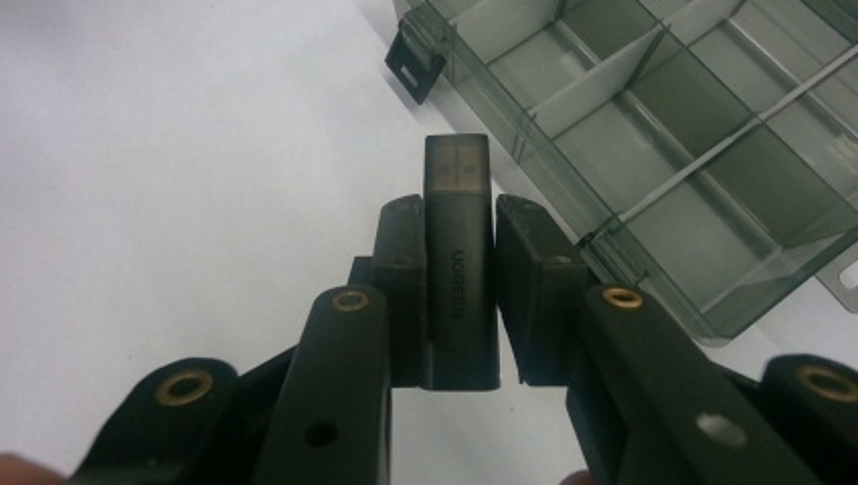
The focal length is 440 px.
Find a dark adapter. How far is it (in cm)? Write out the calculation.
Pixel: (460, 366)
Edge pixels: (461, 136), (461, 389)
Span in pixels = 389 - 136 = 253 px
Actual span: about 5.5 cm
Distance from the camera = focal length * actual span / span in pixels = 440 * 5.5 / 253 = 9.6 cm
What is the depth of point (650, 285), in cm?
14.7
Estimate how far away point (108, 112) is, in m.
0.215
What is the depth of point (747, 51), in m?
0.202
